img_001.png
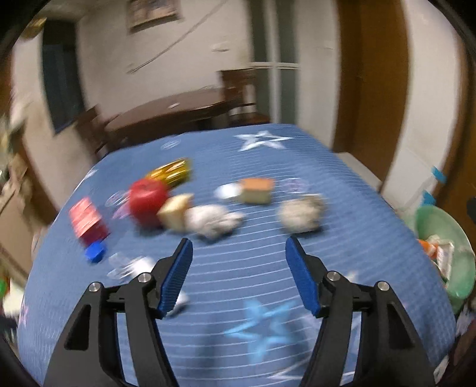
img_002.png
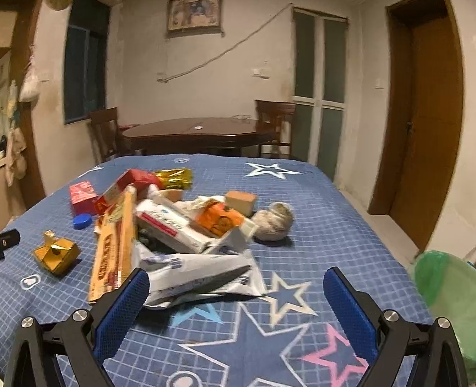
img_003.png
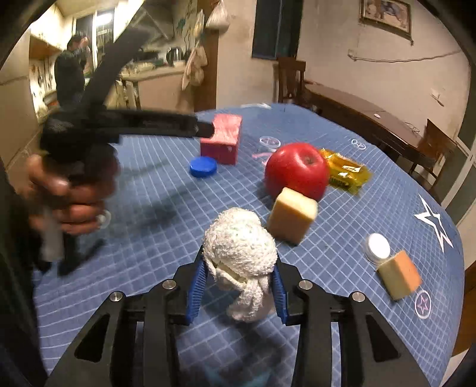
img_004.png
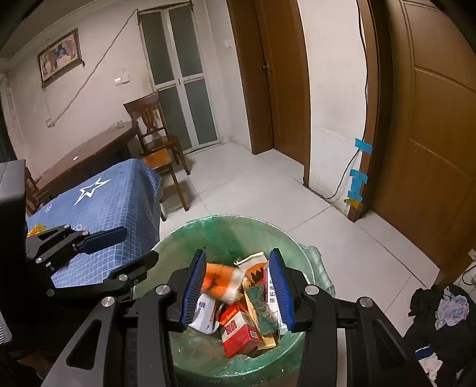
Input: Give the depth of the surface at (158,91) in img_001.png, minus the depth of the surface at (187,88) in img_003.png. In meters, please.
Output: 0.277
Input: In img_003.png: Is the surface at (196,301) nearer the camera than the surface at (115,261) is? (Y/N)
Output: Y
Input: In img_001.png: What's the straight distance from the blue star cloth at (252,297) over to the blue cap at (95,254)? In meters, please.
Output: 0.230
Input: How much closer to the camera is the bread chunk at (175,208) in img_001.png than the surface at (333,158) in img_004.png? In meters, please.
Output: 0.862
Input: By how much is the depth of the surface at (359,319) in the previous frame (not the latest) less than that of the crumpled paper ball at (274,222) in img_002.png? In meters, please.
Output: 0.204
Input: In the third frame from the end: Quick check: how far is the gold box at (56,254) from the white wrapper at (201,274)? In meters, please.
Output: 0.184
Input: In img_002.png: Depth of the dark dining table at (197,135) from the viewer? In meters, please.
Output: 1.120
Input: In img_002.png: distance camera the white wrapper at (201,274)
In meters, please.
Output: 0.172
